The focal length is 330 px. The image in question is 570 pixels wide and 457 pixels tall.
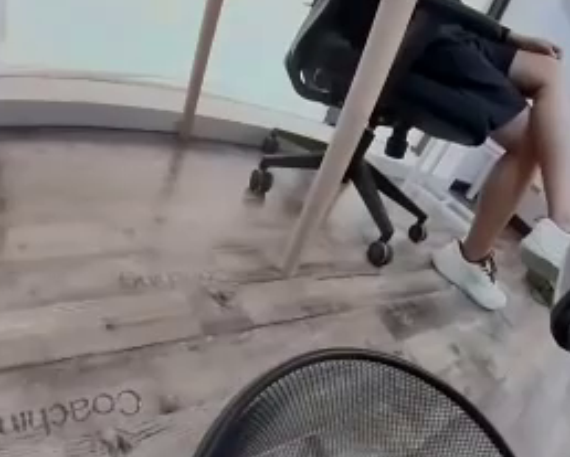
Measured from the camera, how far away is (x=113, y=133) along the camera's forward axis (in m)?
0.954

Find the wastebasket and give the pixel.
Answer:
[387, 427]

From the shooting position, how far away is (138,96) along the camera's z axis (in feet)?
3.567

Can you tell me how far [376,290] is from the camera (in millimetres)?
822

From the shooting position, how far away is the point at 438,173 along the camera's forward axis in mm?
2066

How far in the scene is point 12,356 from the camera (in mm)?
295

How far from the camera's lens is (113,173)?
0.751 metres

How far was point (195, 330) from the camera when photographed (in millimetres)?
470

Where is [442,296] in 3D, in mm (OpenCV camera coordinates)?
(482, 189, 985)

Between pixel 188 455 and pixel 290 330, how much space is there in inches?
11.59

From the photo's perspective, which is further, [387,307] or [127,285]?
[387,307]

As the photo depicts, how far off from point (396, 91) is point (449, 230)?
2.991 ft

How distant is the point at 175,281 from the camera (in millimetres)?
538

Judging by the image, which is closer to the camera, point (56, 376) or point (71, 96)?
point (56, 376)

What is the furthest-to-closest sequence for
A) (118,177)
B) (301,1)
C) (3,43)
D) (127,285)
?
1. (301,1)
2. (3,43)
3. (118,177)
4. (127,285)

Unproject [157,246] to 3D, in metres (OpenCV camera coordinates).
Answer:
(-0.235, 0.028, 0.593)

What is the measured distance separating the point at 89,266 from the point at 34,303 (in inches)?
4.69

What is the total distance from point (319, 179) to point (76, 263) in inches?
17.47
